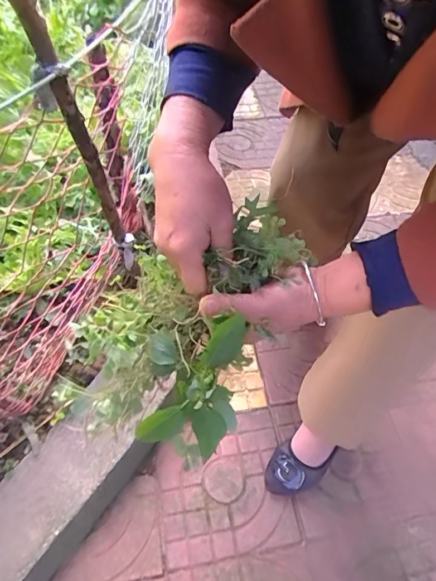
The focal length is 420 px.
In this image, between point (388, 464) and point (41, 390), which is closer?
point (41, 390)

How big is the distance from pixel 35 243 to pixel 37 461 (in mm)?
415

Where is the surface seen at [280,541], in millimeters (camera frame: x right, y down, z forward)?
(113, 452, 750)

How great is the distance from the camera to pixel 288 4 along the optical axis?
0.23 metres

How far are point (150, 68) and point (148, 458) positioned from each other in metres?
1.19

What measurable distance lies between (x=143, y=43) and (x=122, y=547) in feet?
4.59

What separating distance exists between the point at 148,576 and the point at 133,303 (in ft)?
1.79

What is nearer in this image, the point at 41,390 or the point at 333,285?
the point at 333,285

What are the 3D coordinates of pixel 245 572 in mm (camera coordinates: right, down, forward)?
(47, 485, 716)

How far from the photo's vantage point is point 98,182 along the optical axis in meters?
0.64

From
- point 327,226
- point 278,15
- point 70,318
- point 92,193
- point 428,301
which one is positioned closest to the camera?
point 278,15

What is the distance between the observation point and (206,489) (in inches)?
30.85

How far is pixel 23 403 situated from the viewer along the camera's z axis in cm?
69.2

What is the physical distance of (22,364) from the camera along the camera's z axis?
672mm

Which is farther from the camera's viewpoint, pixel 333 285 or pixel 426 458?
pixel 426 458

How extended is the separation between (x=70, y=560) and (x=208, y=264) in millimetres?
609

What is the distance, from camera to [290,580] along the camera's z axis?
2.360 ft

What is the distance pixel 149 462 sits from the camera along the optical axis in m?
0.79

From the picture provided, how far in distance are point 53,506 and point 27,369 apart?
0.22 m

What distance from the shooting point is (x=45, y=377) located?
0.74m

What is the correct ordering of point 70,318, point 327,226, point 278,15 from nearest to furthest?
point 278,15 → point 327,226 → point 70,318

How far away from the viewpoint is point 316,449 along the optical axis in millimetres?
776

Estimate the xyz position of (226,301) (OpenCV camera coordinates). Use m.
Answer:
(0.007, 0.010, 0.362)
